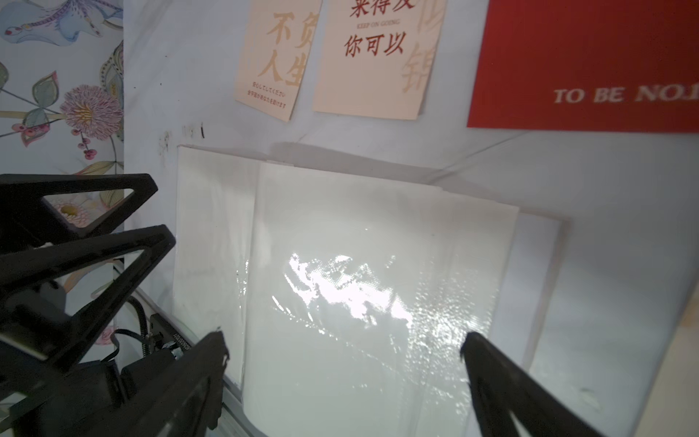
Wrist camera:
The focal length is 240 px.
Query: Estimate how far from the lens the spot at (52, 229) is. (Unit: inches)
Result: 6.3 in
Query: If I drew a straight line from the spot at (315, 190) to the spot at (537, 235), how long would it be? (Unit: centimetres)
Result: 14.0 cm
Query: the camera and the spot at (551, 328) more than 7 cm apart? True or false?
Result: True
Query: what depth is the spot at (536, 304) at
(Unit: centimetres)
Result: 13.3 cm
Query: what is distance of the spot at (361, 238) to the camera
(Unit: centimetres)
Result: 17.9 cm
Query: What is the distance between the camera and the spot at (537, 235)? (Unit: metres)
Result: 0.131 m
